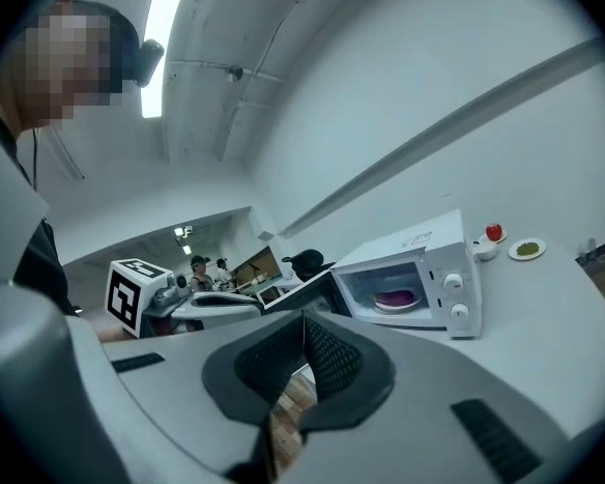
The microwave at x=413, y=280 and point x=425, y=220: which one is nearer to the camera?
The microwave at x=413, y=280

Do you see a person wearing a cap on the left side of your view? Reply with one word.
Yes

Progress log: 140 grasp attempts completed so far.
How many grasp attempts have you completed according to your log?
I have completed 140 grasp attempts so far.

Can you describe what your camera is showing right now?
A gripper is in front of a white table holding a white microwave with a purple item inside and small dishes beside it, while a person in a cap stands at the left and others are in the background.

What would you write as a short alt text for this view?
Fisheye view past a gripper toward a microwave and dishes on a white table in a white-walled room.

